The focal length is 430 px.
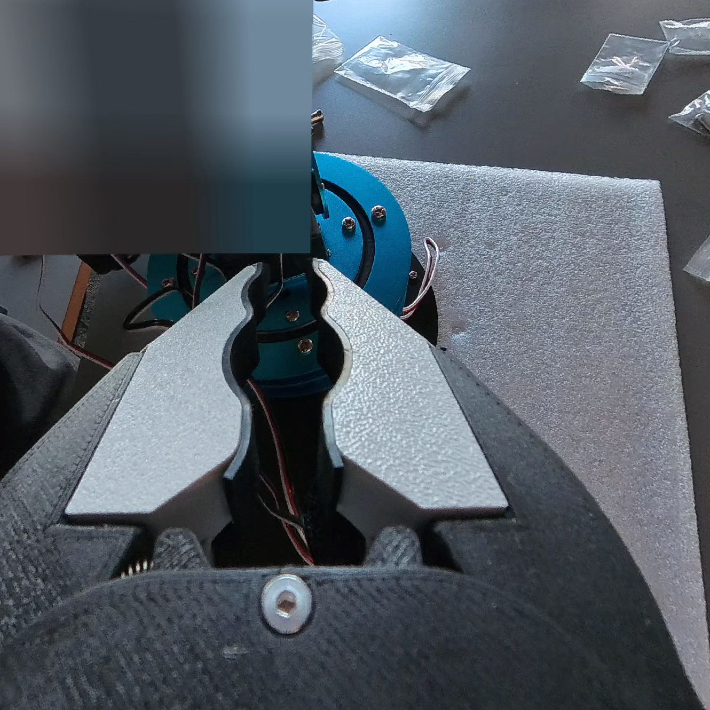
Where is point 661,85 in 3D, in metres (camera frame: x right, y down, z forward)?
(0.213, -0.194, 0.318)

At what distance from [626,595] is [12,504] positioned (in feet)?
0.281

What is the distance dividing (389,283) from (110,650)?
0.151 metres

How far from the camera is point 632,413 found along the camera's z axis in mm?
237

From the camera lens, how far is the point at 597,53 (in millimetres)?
332

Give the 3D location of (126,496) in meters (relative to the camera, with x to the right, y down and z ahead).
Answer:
(-0.035, 0.021, 0.065)

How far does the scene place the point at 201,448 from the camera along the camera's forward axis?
73 mm

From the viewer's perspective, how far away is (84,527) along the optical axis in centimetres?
6.1

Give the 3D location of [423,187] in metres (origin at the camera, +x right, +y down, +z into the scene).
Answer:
(0.044, -0.116, 0.291)

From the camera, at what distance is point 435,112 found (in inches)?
12.52

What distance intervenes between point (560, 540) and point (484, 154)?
0.966 feet

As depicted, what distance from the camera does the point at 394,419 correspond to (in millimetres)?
83

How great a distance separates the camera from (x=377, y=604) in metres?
0.055

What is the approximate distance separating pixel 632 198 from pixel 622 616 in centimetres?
28.9

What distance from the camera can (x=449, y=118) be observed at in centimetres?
31.5

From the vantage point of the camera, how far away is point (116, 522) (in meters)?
0.062

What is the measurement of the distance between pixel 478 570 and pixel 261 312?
0.291ft
